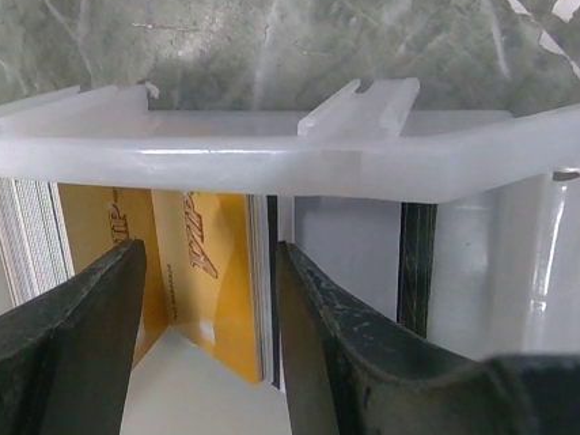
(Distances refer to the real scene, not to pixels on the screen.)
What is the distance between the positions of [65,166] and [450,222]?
11.7cm

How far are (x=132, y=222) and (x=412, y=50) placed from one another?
0.106 metres

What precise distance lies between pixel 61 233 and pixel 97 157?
0.167 ft

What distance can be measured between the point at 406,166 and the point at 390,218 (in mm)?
89

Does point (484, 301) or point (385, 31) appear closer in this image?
point (385, 31)

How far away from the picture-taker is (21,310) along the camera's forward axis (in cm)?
9.0

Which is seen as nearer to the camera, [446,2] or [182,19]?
[446,2]

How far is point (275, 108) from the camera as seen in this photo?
0.175 metres

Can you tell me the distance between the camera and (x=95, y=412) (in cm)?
10.3

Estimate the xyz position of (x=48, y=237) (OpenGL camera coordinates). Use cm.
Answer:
(-7.1, -0.6, -15.0)

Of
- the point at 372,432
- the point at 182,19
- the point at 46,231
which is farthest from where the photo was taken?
the point at 182,19

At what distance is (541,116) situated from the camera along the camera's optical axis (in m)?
0.104

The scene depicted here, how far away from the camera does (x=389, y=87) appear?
14.4cm

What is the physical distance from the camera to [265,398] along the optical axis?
19.5 centimetres

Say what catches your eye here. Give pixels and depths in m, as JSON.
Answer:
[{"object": "small white open box", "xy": [246, 154], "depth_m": 0.098}]

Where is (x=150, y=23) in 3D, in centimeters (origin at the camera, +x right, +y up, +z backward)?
(-4.8, 6.7, -17.6)

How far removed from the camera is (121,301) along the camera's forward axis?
0.409ft

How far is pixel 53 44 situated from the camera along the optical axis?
0.190m
